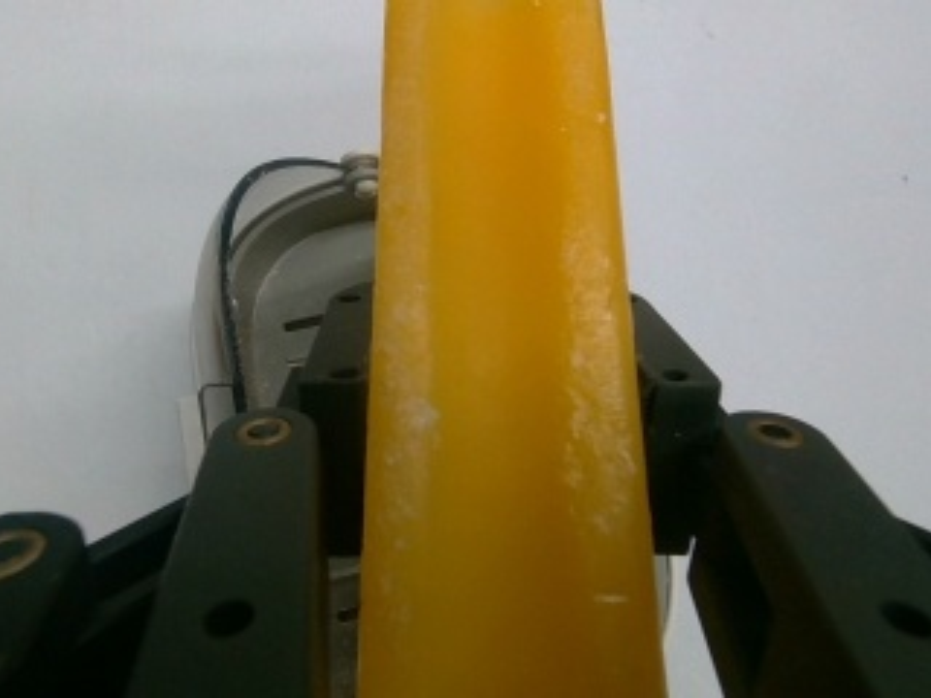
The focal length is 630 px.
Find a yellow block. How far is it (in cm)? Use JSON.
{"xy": [507, 594], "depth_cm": 6.7}
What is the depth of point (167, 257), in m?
0.172
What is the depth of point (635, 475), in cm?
7.1
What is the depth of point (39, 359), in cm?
15.6
